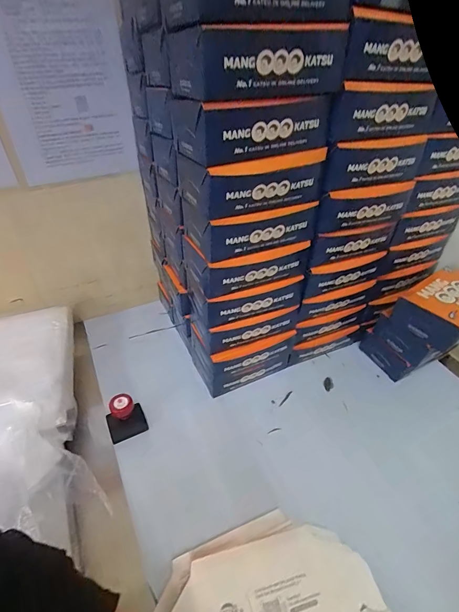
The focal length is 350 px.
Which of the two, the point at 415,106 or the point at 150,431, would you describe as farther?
the point at 150,431

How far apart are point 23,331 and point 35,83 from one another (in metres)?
0.443

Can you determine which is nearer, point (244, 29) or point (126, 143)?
point (244, 29)

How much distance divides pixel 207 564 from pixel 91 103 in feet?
2.449

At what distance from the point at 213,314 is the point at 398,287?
429mm

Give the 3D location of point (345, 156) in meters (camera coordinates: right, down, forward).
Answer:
(0.156, -0.201, 0.470)

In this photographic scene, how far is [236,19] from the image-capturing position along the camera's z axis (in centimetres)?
33.4

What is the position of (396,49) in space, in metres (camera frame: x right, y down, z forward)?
(0.198, -0.304, 0.413)

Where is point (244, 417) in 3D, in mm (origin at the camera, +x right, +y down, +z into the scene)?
(29, 211, 660)

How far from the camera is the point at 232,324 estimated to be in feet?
1.915

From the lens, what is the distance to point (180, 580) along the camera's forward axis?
45.5 centimetres

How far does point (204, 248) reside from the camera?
0.484 m

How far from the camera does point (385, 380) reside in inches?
28.59

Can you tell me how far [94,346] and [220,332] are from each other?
36.5 cm

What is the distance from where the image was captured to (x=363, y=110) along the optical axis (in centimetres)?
44.2

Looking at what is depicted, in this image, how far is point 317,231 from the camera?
0.530 metres

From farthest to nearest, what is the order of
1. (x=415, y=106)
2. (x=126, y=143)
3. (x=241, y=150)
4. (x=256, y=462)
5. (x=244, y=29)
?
(x=126, y=143), (x=256, y=462), (x=415, y=106), (x=241, y=150), (x=244, y=29)

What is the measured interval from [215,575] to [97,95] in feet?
2.523

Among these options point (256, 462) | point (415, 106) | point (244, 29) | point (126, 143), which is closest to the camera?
point (244, 29)

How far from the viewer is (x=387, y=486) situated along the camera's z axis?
64.9cm

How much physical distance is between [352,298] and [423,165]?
25.6 centimetres

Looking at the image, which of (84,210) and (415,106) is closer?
(415,106)

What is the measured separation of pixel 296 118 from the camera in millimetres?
414
